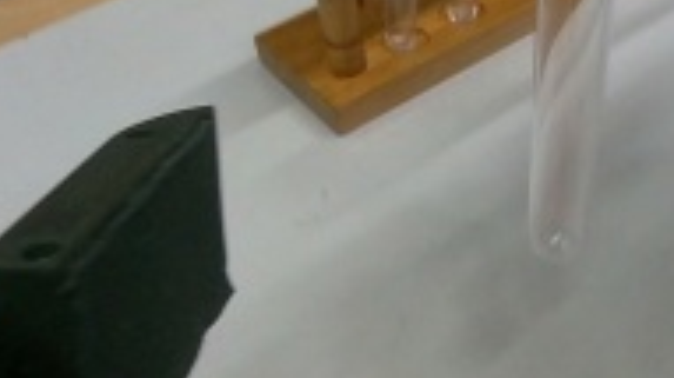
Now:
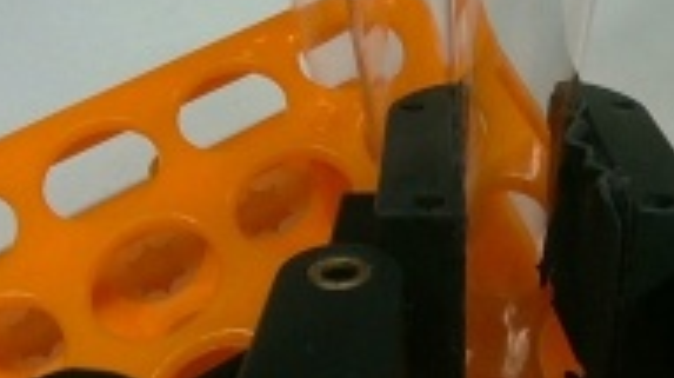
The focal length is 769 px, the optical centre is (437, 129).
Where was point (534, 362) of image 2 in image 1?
out of view
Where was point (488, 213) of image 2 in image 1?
out of view
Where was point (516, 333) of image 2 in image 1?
out of view
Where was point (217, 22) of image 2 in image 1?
out of view
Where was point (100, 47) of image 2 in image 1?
out of view
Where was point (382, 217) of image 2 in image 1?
on the gripper
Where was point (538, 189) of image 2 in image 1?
out of view
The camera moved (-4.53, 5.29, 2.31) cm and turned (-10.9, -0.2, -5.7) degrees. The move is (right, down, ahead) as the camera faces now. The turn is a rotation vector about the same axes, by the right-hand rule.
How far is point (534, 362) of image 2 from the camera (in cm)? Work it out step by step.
Same point in image 1: out of view, so can't triangulate
Depth by eye ~ 8.5 cm
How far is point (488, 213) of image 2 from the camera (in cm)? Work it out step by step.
Same point in image 1: out of view, so can't triangulate
Depth by eye ~ 8.7 cm
